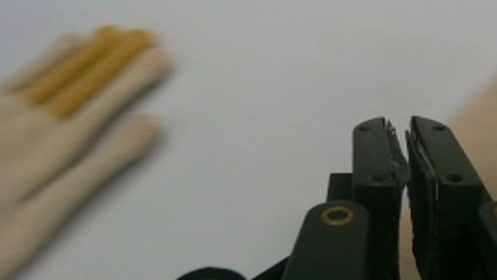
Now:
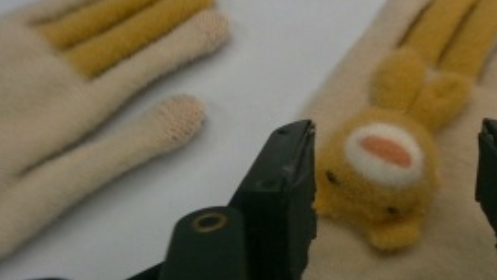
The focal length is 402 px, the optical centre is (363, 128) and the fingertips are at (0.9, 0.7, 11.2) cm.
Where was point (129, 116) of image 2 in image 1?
[104, 141]
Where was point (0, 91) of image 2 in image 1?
out of view
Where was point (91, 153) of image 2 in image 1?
[80, 171]
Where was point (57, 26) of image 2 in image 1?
[33, 88]
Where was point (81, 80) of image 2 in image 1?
[58, 122]
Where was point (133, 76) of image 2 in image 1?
[99, 110]
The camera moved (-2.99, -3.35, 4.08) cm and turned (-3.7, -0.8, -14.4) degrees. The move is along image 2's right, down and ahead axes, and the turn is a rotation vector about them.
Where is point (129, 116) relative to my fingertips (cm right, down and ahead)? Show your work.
Match in image 1: (104, 141)
Lens distortion: small
With the camera's turn undone = (104, 141) rotated by (3.7, 0.8, 14.4) degrees = (119, 51)
Shift in y = 51 - 116 = -65 px
Pixels from centre = 51 - 128 = -77 px
Depth = (focal length * move down - pixels from centre * move ahead) / shift = (402 * (-3.35) - (-77) * 4.08) / (-65) = (-1346.7 - (-314.16)) / (-65) = -1032.54 / (-65) = 15.9 cm
Right of the camera = (x - centre x) * depth / focal length = (129 - 363) * 15.9 / 402 = -9.3 cm
Down from the camera = (y - centre y) * depth / focal length = (116 - 128) * 15.9 / 402 = -0.5 cm
Offset = (right, down, depth) - fingertips = (-9.3, -0.5, 15.9) - (0.9, 0.7, 11.2) = (-10.2, -1.2, 4.7) cm
Would the fingertips close on that exact spot? no
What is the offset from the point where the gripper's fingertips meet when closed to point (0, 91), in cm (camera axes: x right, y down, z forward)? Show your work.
Match in image 1: out of view, so can't triangulate
Depth by eye ≈ 14.7 cm
Right of the camera = (x - centre x) * depth / focal length = (0 - 363) * 14.7 / 402 = -13.3 cm
Down from the camera = (y - centre y) * depth / focal length = (91 - 128) * 14.7 / 402 = -1.4 cm
Offset = (right, down, depth) - fingertips = (-13.3, -1.4, 14.7) - (0.9, 0.7, 11.2) = (-14.2, -2.1, 3.5) cm
Would the fingertips close on that exact spot? no
